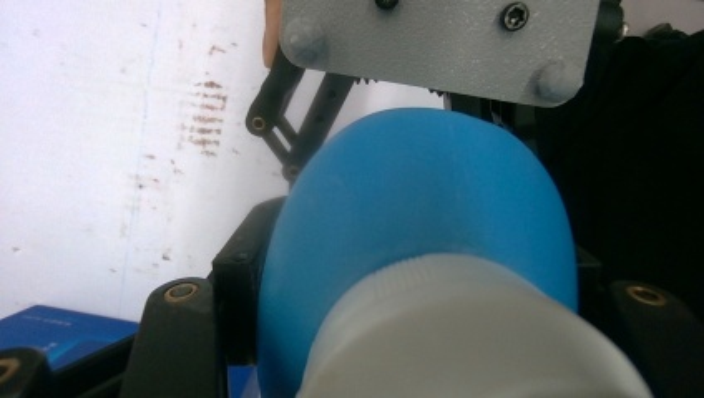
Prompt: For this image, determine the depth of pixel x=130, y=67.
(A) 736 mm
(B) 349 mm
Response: B

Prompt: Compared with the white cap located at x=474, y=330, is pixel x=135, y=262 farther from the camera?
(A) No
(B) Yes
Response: B

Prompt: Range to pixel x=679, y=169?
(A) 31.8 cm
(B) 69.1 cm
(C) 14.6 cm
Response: A

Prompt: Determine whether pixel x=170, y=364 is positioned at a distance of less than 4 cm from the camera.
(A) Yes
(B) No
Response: B

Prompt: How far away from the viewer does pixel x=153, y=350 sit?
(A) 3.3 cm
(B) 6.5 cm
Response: B

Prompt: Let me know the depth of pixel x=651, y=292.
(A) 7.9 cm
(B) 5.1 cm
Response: A

